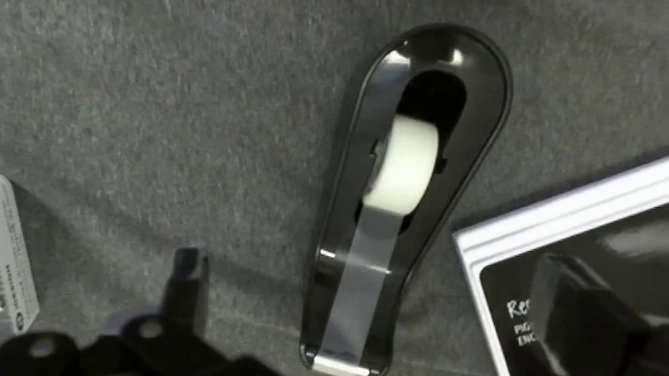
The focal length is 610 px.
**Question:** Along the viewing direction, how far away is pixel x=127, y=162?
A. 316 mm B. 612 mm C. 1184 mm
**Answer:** A

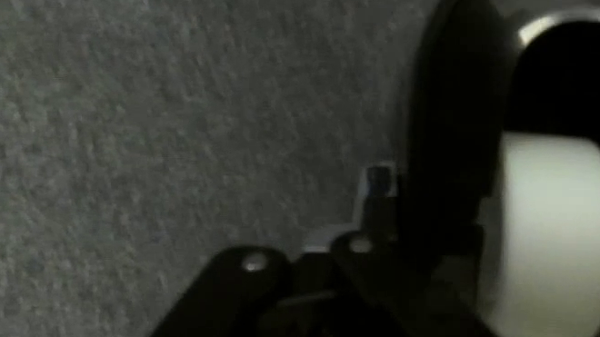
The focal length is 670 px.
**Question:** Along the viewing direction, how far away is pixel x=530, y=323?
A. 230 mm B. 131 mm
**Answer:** B

